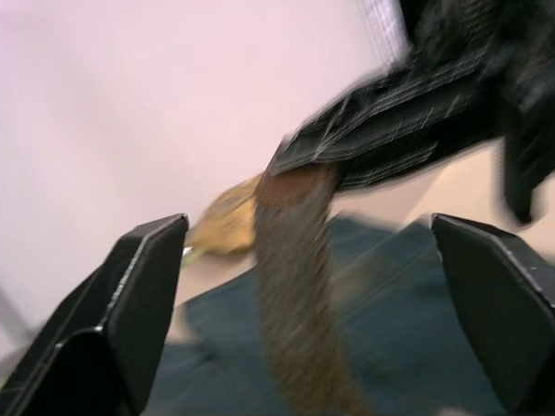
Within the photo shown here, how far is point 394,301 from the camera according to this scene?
30.8 cm

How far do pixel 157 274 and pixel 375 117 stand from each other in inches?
2.97

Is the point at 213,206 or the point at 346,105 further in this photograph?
the point at 213,206

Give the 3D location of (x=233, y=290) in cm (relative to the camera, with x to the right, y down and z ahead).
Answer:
(-5.5, 10.2, 45.0)

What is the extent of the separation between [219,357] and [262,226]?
0.253 metres

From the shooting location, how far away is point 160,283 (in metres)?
0.079

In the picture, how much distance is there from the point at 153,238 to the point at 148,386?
3.0cm

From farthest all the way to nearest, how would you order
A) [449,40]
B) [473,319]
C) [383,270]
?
[383,270], [449,40], [473,319]

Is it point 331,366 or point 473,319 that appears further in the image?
point 331,366

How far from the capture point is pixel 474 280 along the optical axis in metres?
0.083

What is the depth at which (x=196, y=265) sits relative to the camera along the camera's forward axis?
60.8cm

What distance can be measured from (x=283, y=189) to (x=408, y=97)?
0.154ft

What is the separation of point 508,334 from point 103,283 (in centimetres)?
7.9

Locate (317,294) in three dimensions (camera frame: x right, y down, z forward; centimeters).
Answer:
(1.2, 2.6, 10.8)

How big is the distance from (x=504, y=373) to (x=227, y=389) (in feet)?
0.851

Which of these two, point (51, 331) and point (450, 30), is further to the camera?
point (450, 30)

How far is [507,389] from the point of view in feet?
0.233

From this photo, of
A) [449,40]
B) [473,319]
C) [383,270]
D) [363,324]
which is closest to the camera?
[473,319]

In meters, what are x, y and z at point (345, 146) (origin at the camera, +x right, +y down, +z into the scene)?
(0.021, -0.019, 0.110)

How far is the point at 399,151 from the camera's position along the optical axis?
109 millimetres

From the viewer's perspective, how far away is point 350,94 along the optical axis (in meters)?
0.113

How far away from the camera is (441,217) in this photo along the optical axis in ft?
0.318

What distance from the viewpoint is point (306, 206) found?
10.9 centimetres
